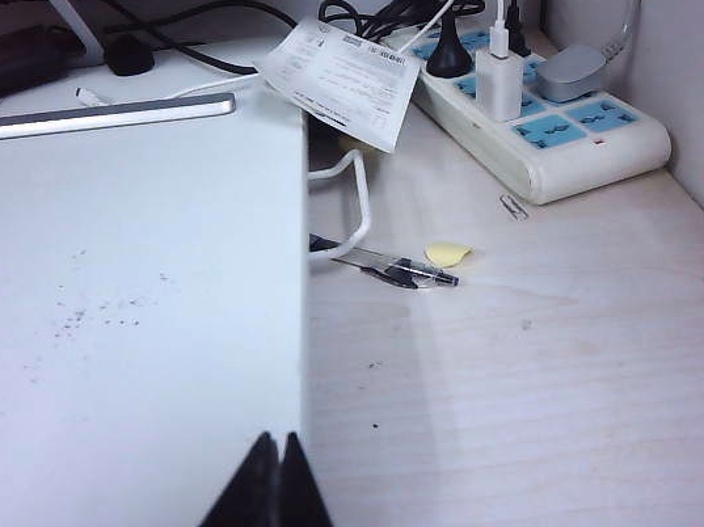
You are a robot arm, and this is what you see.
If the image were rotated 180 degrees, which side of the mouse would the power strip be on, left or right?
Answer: Left
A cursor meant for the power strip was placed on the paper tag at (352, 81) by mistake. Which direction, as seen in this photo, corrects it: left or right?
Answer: Right
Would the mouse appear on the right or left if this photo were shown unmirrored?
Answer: Left
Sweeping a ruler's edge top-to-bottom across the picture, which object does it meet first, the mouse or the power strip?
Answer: The mouse
